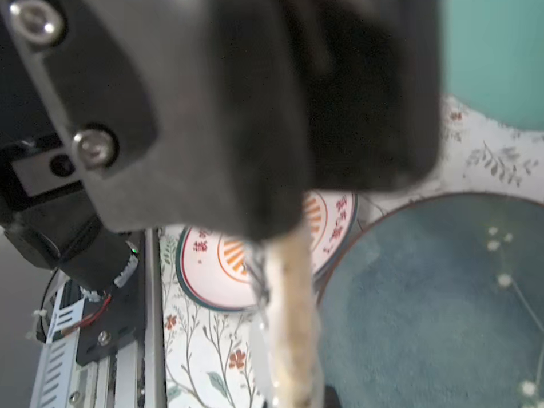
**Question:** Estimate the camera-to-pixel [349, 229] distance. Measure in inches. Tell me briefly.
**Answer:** Approximately 13.6 inches.

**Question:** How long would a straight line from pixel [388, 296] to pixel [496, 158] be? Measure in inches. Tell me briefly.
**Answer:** It comes to 6.9 inches.

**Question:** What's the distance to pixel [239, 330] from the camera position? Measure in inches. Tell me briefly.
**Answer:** 13.7 inches, roughly.

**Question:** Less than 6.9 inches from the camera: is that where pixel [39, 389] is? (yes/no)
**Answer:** No

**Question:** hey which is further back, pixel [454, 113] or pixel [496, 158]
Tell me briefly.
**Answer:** Pixel [454, 113], by depth.

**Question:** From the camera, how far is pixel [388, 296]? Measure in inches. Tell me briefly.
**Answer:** 11.6 inches.

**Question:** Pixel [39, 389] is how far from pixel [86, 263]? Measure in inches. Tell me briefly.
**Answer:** Around 4.7 inches.

